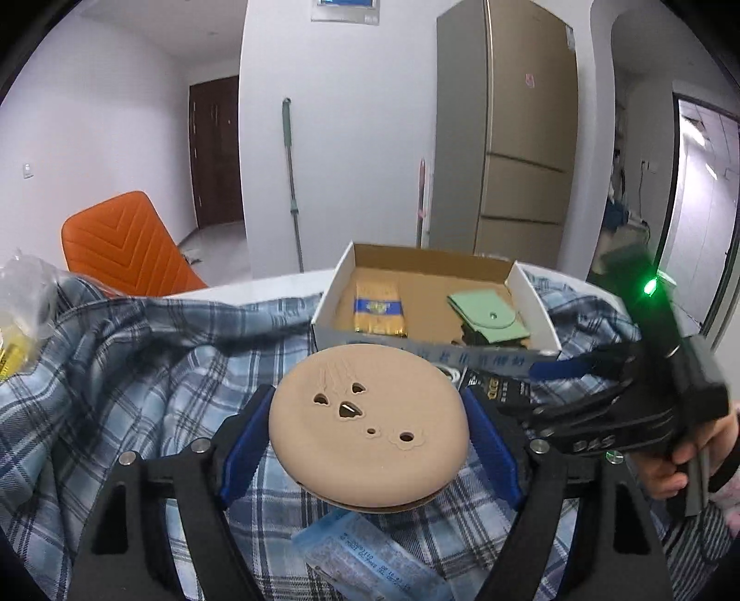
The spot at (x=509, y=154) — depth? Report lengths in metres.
Roughly 0.857 m.
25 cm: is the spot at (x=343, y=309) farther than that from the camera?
Yes
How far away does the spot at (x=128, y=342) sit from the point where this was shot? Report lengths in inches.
The camera is 6.9 in from the spot at (x=128, y=342).
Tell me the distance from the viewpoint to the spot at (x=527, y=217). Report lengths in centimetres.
About 101.8 cm.
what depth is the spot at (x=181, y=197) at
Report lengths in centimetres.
Roughly 280.7 cm from the viewpoint.
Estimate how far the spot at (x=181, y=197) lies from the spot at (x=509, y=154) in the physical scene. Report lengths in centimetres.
They're about 362.7 cm apart.
